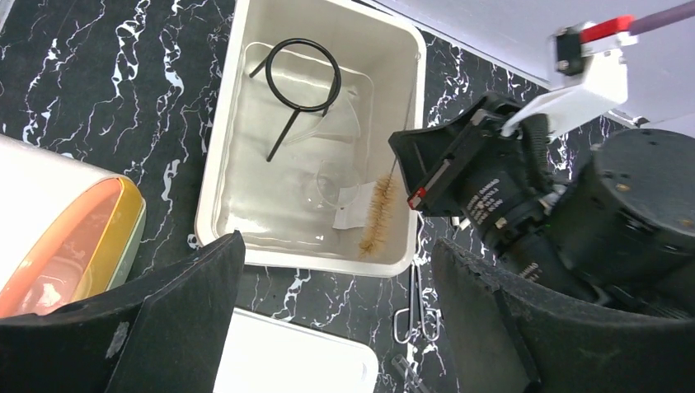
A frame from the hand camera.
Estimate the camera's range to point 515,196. 222 mm
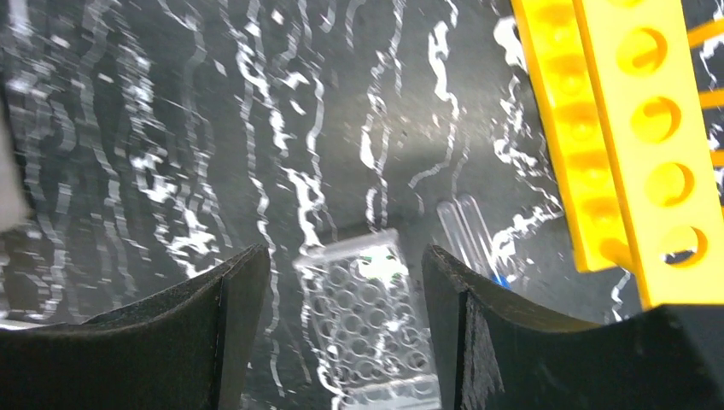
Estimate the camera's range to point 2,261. 347 mm
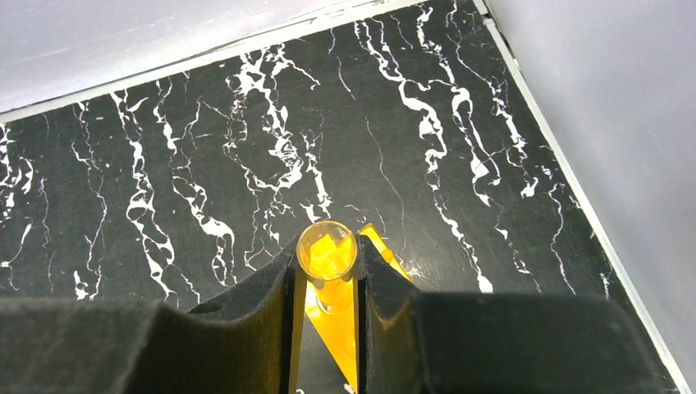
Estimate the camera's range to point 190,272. 309 mm
